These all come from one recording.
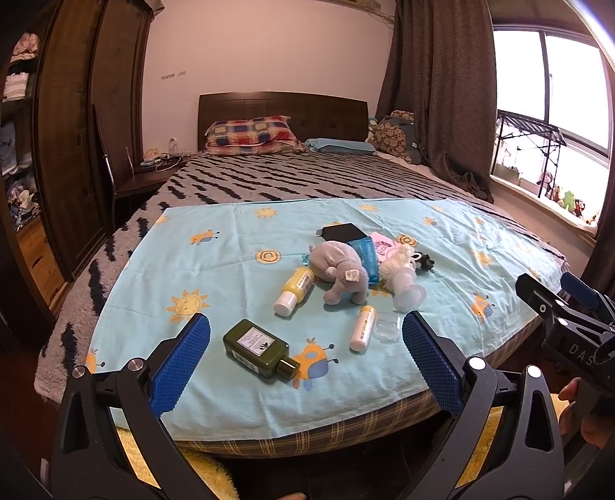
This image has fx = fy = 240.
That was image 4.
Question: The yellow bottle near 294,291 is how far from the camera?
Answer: 11.8 in.

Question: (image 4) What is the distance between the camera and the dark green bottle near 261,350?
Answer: 8.4 in.

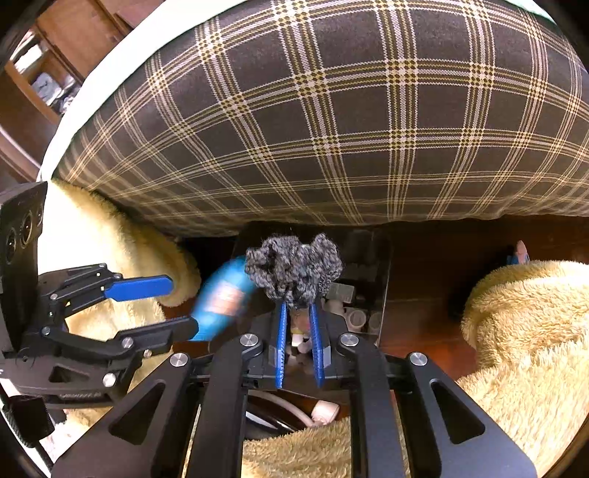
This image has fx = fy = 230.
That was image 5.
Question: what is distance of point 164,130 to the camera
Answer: 4.5 in.

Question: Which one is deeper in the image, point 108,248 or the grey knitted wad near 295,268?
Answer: Point 108,248.

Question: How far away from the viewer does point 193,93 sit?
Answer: 3.6 in.

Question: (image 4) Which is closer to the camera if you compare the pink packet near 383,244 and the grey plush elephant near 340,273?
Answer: The grey plush elephant.

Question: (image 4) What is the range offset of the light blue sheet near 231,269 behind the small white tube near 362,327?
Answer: 4.4 in.

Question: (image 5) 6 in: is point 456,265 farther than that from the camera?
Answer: Yes.

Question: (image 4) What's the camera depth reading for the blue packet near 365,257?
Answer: 14.2 in.

